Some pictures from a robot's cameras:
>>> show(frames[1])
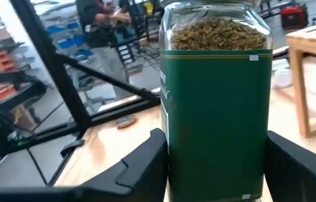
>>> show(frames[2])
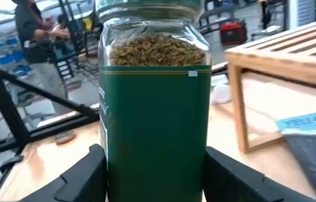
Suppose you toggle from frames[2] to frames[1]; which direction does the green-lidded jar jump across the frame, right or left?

Right.

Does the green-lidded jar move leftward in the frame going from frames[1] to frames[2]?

Yes.

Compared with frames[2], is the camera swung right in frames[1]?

No.

